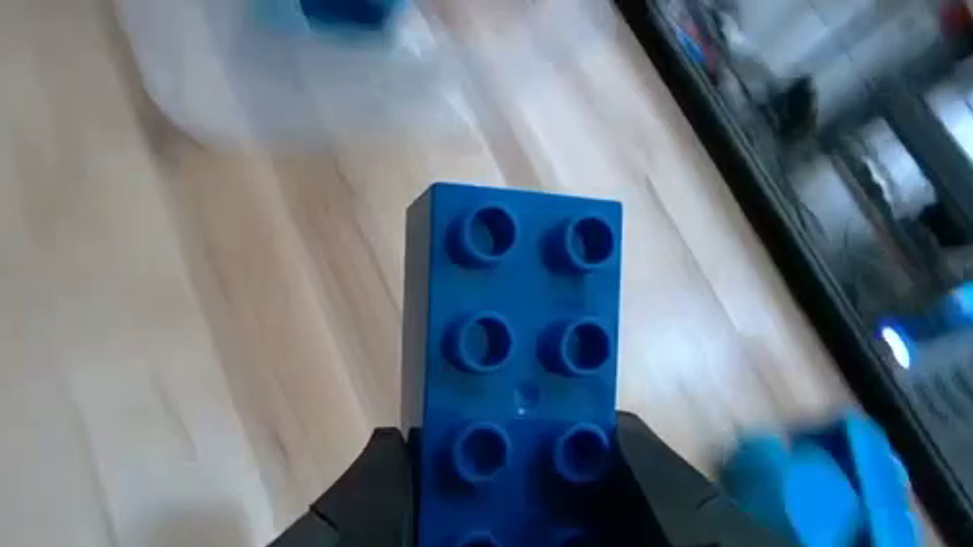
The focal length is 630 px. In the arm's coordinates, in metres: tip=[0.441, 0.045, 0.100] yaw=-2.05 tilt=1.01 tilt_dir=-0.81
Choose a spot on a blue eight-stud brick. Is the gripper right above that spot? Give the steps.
Blue eight-stud brick: at (514, 369)
Going straight down, the gripper lands at: (467, 460)
Offset right in the picture ≈ -0.006 m, after correcting for the viewing angle (in raw pixels, the point is right of the landing spot)
Offset up in the picture ≈ 0.005 m
Picture right, in the arm's axes = (cos(yaw), sin(yaw)) = (cos(-2.05), sin(-2.05)) = (-0.461, -0.887)
Picture up, in the arm's axes = (-sin(yaw), cos(yaw)) = (0.887, -0.461)
Move = offset right × picture right + offset up × picture up = -0.006 × (-0.461, -0.887) + 0.005 × (0.887, -0.461) = (0.007, 0.003) m
Goal = tip + move = (0.441, 0.045) + (0.007, 0.003) = (0.448, 0.048) m
Distance to move = √(0.007² + 0.003²) = 0.008 m
Lined up (within 0.02 m)? 0.008 < 0.02, so yes
